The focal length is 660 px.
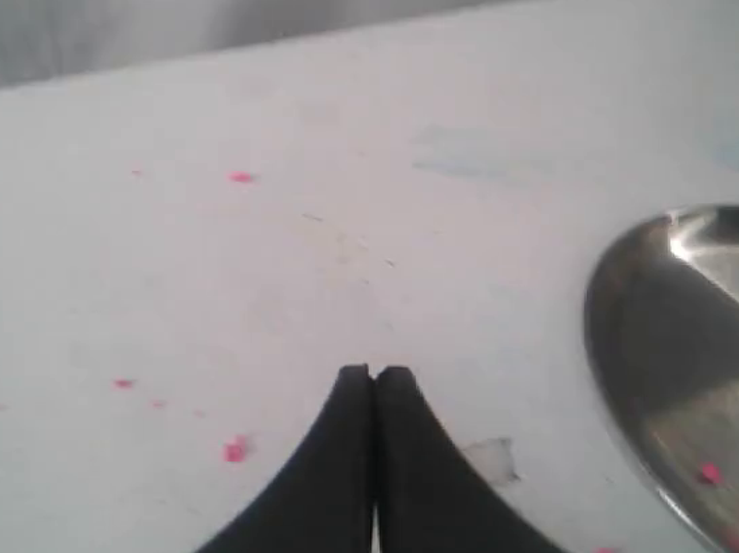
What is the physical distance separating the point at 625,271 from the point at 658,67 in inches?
11.99

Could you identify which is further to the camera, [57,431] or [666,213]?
[666,213]

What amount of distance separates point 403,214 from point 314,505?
0.334m

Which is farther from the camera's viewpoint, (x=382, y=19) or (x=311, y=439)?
(x=382, y=19)

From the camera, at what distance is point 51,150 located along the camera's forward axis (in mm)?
416

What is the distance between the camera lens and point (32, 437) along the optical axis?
279 mm

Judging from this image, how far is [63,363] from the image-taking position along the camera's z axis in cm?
30.6

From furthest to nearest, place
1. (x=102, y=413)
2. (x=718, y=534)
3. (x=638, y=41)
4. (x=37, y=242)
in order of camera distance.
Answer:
(x=638, y=41) > (x=37, y=242) > (x=102, y=413) > (x=718, y=534)

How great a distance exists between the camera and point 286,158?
1.416 feet

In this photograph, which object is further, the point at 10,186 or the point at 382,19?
the point at 382,19

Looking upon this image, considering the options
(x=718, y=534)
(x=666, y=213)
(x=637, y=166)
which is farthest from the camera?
(x=637, y=166)

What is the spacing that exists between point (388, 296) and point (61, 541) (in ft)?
0.597

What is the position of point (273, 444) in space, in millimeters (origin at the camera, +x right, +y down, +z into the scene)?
(-41, 71, 287)

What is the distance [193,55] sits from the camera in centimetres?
55.8

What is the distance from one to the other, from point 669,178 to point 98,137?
386 millimetres

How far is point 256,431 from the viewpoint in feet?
0.954

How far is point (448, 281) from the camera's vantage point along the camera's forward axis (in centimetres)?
36.6

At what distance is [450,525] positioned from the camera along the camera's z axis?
0.235 ft

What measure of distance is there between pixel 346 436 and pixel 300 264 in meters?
0.277

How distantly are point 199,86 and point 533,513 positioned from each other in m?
0.369

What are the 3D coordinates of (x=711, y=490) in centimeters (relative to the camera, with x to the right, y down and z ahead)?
(14.3, 8.9, 28.7)

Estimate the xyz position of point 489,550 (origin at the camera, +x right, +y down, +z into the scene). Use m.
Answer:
(0.012, 0.026, 0.066)

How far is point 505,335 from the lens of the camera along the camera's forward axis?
342mm
